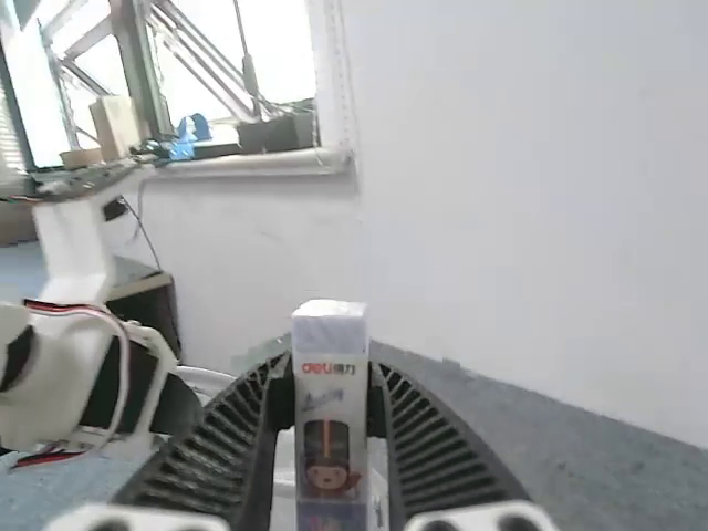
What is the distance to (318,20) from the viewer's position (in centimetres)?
58.7

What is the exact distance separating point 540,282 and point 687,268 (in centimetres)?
12.4

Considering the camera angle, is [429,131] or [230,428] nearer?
[230,428]

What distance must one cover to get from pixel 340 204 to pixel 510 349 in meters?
0.28

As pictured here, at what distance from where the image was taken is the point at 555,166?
0.44 metres

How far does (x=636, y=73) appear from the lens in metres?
0.38

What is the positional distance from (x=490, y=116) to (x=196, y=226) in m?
0.66

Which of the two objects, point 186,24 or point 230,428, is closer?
point 230,428

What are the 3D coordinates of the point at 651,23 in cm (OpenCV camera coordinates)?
(20.8, -17.6, 36.1)

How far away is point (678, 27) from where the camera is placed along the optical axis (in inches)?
13.78

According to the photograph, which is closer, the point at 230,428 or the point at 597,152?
the point at 230,428

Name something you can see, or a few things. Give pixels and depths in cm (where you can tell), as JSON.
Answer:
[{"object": "white wall", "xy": [531, 176], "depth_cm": 45.9}, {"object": "sill", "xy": [254, 160], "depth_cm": 71.3}, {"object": "small white boxed eraser", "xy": [329, 326], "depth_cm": 11.5}, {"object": "bright window", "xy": [167, 65]}]

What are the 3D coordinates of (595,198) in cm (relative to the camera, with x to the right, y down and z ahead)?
(19.6, -5.7, 42.4)

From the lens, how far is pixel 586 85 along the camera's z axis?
404mm

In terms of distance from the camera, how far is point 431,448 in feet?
0.30

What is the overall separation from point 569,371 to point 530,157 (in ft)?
0.69

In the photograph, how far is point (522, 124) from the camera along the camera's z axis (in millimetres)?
451

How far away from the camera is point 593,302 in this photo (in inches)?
17.78
